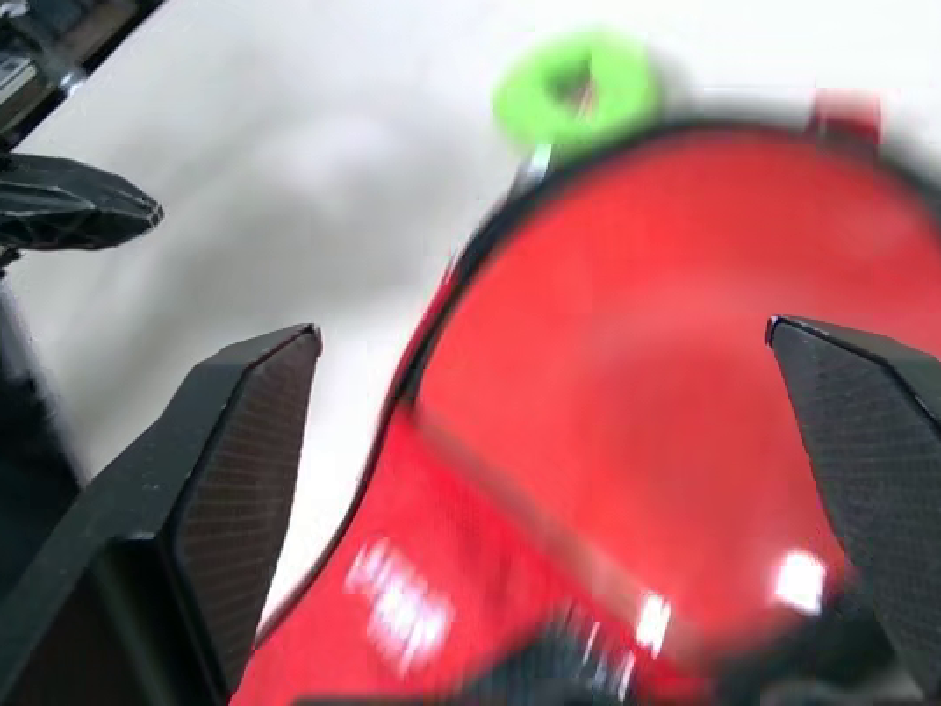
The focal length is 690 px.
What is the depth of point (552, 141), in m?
0.278
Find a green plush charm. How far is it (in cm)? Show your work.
Location: (587, 90)
Opposite edges: (503, 129), (649, 59)
Size in pixels = sqrt((649 - 503)^2 + (129 - 59)^2) = 162 px
Actual size: about 6.6 cm
Distance from the camera = focal length * actual size / size in pixels = 690 * 6.6 / 162 = 28.1 cm
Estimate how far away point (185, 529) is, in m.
0.061
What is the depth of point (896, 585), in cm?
7.4
